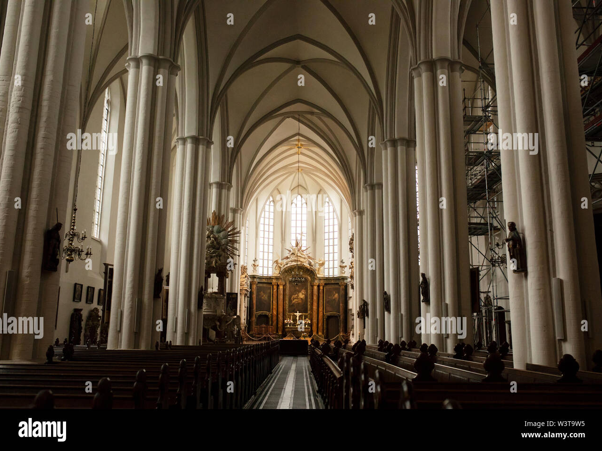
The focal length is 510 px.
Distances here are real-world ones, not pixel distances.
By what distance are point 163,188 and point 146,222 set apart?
79 centimetres

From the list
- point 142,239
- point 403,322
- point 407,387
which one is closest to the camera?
point 407,387

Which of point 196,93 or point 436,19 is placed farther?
point 196,93

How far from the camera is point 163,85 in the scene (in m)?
10.8

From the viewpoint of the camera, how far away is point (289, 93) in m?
22.8

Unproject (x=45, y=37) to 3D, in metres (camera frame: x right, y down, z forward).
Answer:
(-3.15, -2.32, 6.27)

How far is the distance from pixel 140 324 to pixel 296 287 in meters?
25.6

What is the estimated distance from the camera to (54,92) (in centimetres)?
617

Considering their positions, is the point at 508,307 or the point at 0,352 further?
the point at 508,307

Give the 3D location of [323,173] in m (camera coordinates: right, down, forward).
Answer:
(1.48, -3.41, 33.28)

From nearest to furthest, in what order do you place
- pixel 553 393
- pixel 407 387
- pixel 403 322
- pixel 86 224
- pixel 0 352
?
pixel 407 387
pixel 553 393
pixel 0 352
pixel 403 322
pixel 86 224

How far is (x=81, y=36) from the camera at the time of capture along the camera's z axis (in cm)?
671

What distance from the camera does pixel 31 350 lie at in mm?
5723

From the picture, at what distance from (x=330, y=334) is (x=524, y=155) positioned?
95.1ft

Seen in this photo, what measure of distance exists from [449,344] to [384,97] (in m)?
8.93

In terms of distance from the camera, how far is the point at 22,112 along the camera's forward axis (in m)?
5.91

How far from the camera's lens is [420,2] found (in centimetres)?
1174

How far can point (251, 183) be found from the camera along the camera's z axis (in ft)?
98.4

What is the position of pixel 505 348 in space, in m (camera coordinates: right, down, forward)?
(3.49, 2.10, 8.66)

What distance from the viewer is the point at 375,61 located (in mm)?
16278

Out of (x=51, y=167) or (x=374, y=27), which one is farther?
(x=374, y=27)

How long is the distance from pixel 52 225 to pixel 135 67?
19.4ft

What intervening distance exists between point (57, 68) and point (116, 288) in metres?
4.67
